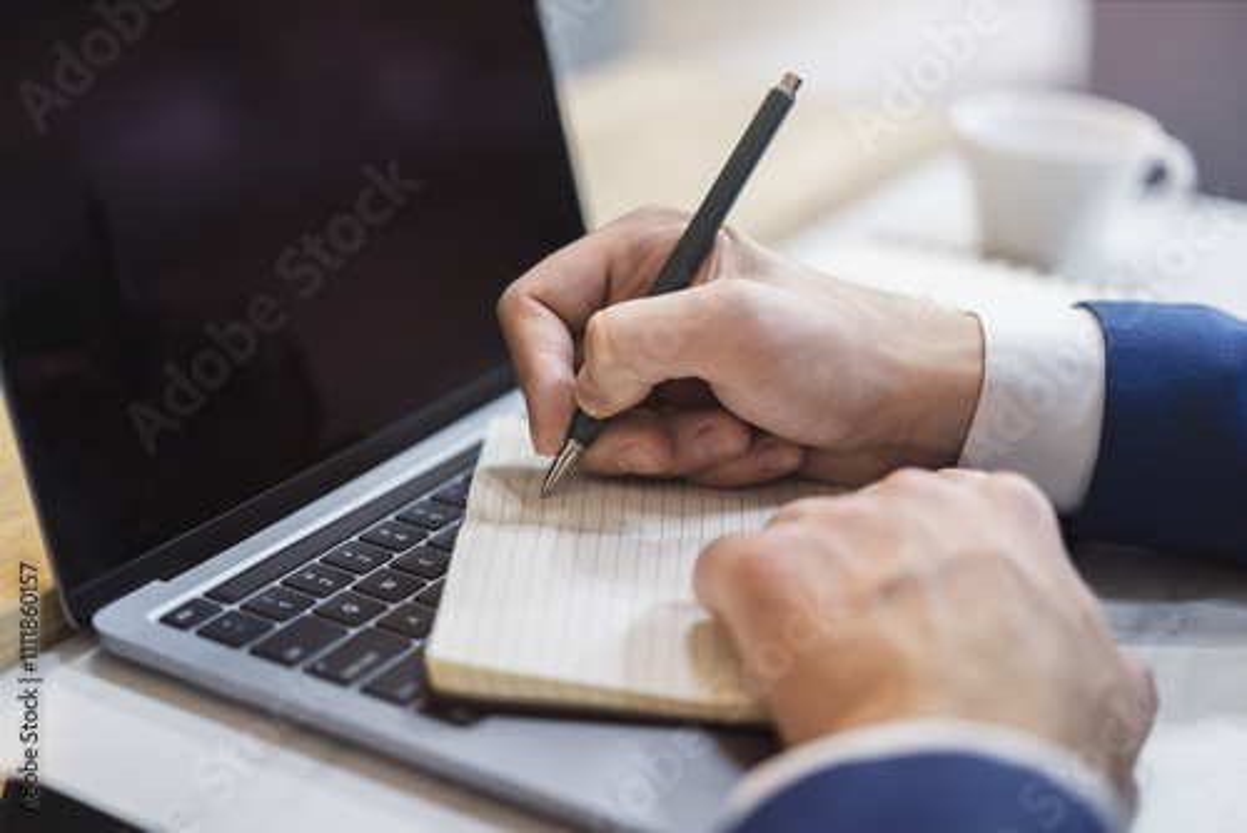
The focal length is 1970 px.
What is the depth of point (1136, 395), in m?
0.629
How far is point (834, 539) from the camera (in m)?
0.538
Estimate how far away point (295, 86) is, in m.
0.641
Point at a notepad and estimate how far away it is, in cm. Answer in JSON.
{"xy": [592, 589], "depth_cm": 56.5}
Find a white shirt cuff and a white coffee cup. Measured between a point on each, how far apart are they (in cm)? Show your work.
White shirt cuff: pixel (1041, 400), depth ≈ 63.5 cm
White coffee cup: pixel (1063, 170), depth ≈ 86.1 cm
Gap in the image plane ≈ 11.8 cm
Depth gap = 86.1 − 63.5 = 22.6 cm
Distance = √(gap in the image plane² + depth gap²) = √(11.8² + 22.6²) = 25.5 cm
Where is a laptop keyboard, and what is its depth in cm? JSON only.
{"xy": [345, 599], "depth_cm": 58.0}
